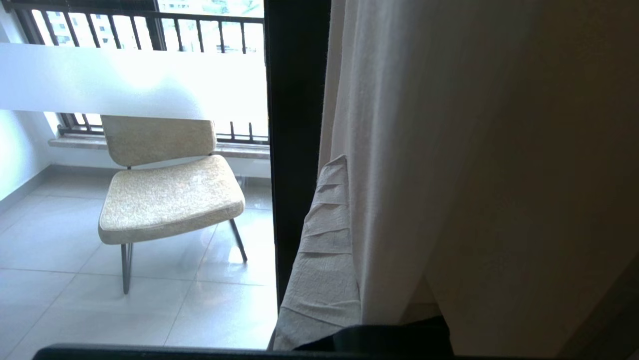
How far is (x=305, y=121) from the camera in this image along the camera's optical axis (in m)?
0.331

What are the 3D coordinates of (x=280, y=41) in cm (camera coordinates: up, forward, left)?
(13.0, 29.0, 3.7)

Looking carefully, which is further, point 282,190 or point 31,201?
point 31,201

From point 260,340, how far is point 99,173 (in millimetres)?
1638

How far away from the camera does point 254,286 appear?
1534 millimetres

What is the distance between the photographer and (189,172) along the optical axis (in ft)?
5.348

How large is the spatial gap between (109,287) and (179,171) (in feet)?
2.053

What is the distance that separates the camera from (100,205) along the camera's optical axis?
1.909 m

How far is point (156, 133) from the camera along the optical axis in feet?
5.313

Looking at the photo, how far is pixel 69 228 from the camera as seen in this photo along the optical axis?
176.7 centimetres

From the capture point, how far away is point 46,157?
2.073 m

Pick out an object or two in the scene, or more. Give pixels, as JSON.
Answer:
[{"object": "curtains", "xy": [474, 165]}]

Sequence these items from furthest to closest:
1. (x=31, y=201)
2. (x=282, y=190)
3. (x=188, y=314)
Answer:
(x=31, y=201) → (x=188, y=314) → (x=282, y=190)

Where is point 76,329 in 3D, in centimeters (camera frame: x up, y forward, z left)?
(-59.6, 133.8, 102.7)

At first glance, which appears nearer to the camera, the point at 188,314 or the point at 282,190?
the point at 282,190

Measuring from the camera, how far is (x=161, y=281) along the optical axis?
1533 mm

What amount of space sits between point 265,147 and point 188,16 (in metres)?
0.837

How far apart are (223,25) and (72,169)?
55.93 inches
